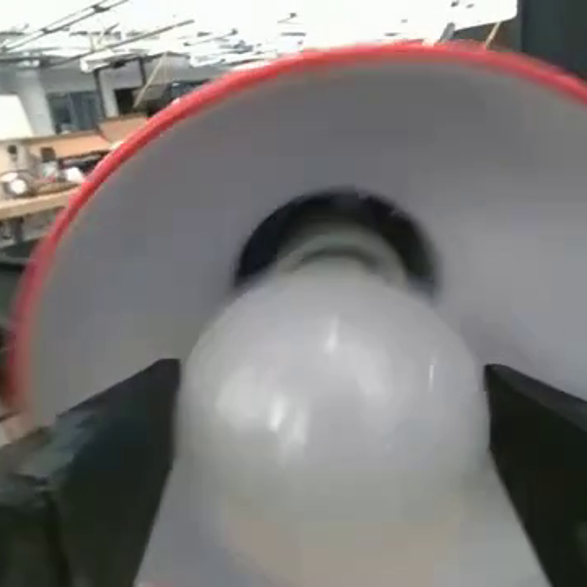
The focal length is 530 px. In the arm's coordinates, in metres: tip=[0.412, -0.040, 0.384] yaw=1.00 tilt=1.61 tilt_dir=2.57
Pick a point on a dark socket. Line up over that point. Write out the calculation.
Dark socket: pixel (336, 245)
Going straight down, the gripper lands at: (334, 385)
Offset right in the image ≈ 0.005 m
Offset up in the image ≈ 0.025 m
Image right, in the arm's axes = (cos(yaw), sin(yaw)) = (cos(1.00), sin(1.00)) = (0.540, 0.841)
Image up, in the arm's axes = (-sin(yaw), cos(yaw)) = (-0.841, 0.540)
Move = offset right × image right + offset up × image up = 0.005 × (0.540, 0.841) + 0.025 × (-0.841, 0.540) = (-0.018, 0.018) m
Target = tip + move = (0.412, -0.040) + (-0.018, 0.018) = (0.394, -0.022) m
Length of the move = √((-0.018)² + 0.018²) = 0.025 m
Lined up to begin with (within 0.02 m)? 0.025 ≥ 0.02, so no
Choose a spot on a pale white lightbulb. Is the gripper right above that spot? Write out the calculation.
Pale white lightbulb: pixel (325, 406)
Going straight down, the gripper lands at: (334, 385)
Offset right in the image ≈ -0.002 m
Offset up in the image ≈ -0.019 m
Image right, in the arm's axes = (cos(yaw), sin(yaw)) = (cos(1.00), sin(1.00)) = (0.540, 0.841)
Image up, in the arm's axes = (-sin(yaw), cos(yaw)) = (-0.841, 0.540)
Move = offset right × image right + offset up × image up = -0.002 × (0.540, 0.841) + (-0.019) × (-0.841, 0.540) = (0.015, -0.012) m
Target = tip + move = (0.412, -0.040) + (0.015, -0.012) = (0.427, -0.052) m
Length of the move = √(0.015² + (-0.012)²) = 0.019 m
Lined up (within 0.02 m)? 0.019 < 0.02, so yes
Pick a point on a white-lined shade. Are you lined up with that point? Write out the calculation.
White-lined shade: pixel (553, 229)
Going straight down, the gripper lands at: (334, 385)
Offset right in the image ≈ 0.053 m
Offset up in the image ≈ 0.016 m
Image right, in the arm's axes = (cos(yaw), sin(yaw)) = (cos(1.00), sin(1.00)) = (0.540, 0.841)
Image up, in the arm's axes = (-sin(yaw), cos(yaw)) = (-0.841, 0.540)
Move = offset right × image right + offset up × image up = 0.053 × (0.540, 0.841) + 0.016 × (-0.841, 0.540) = (0.015, 0.053) m
Target = tip + move = (0.412, -0.040) + (0.015, 0.053) = (0.427, 0.013) m
Length of the move = √(0.015² + 0.053²) = 0.055 m
Lined up (within 0.02 m)? 0.055 ≥ 0.02, so no
